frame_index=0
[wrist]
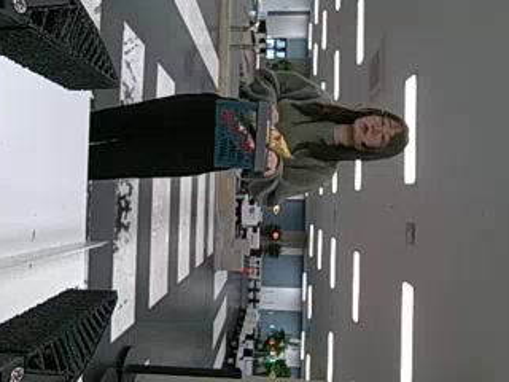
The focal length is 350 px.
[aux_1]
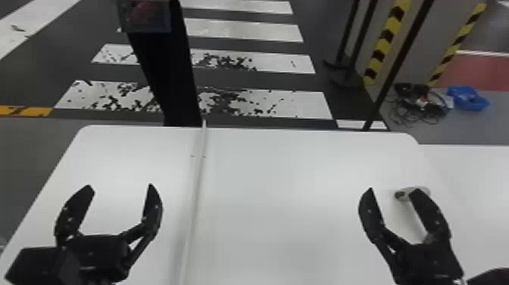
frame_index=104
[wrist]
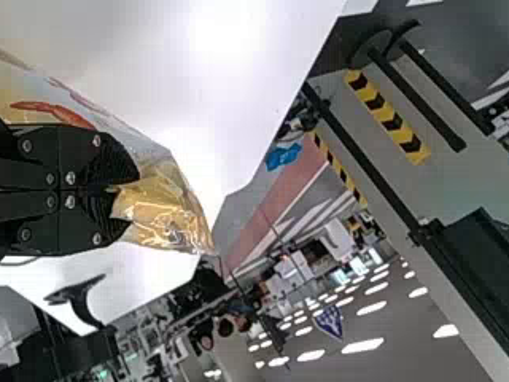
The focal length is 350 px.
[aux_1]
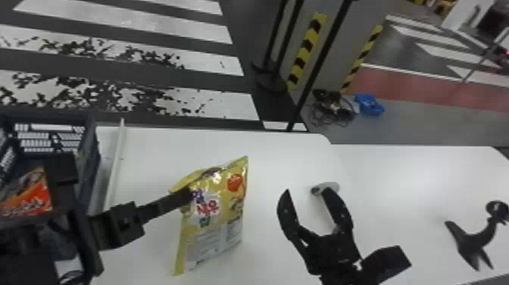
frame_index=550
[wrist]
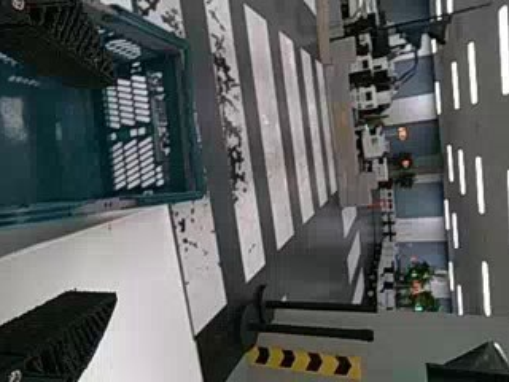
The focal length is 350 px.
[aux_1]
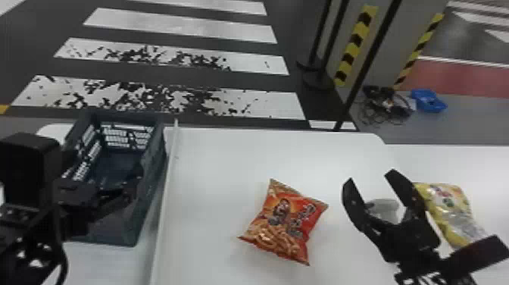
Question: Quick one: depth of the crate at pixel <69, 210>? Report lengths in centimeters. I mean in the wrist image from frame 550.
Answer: 27

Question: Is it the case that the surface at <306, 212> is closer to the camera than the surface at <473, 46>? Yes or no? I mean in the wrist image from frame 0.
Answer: No

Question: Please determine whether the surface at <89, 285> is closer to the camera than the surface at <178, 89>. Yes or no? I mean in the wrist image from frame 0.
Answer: Yes

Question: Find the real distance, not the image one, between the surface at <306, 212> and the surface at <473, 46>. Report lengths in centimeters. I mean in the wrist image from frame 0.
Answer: 1128

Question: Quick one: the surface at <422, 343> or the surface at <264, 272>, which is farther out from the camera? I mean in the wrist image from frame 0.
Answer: surface at <264, 272>

